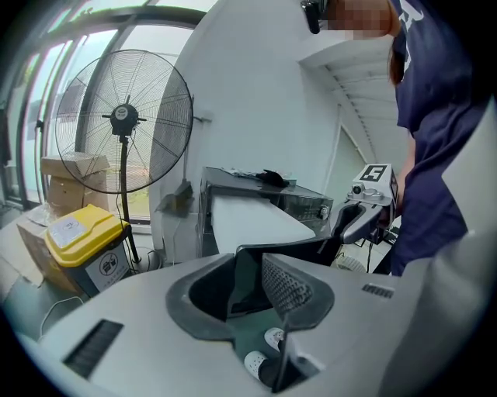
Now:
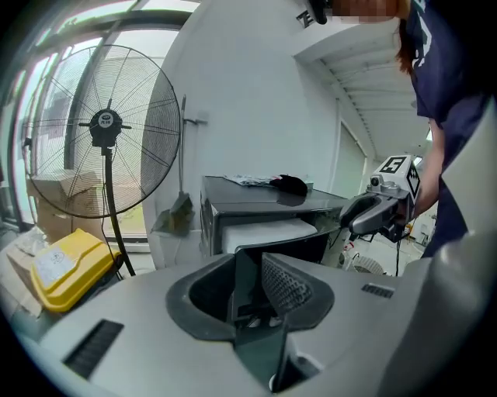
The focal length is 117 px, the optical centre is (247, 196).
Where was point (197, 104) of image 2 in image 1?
[204, 103]
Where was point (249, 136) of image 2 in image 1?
[248, 135]
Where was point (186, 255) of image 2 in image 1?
[184, 234]
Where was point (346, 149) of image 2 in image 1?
[344, 154]
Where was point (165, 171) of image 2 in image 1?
[173, 161]
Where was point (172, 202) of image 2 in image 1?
[176, 188]
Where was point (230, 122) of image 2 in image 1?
[232, 121]
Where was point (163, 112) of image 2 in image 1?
[175, 107]
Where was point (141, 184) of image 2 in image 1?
[150, 170]
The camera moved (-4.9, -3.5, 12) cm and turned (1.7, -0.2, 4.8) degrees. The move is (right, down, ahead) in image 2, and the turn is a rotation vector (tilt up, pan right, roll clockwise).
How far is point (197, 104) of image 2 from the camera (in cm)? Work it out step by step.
Match in image 1: (204, 103)
Lens distortion: too large to triangulate
Estimated depth ≈ 66.3 cm
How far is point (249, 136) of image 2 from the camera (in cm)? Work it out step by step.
Match in image 1: (248, 135)
Lens distortion: small
Without the rotation = (248, 135) rotated by (-1.7, 0.2, -4.8) degrees = (244, 139)
Disparity in x = 244 − 249 = -5 px, too small to triangulate
Estimated depth ≈ 92.3 cm
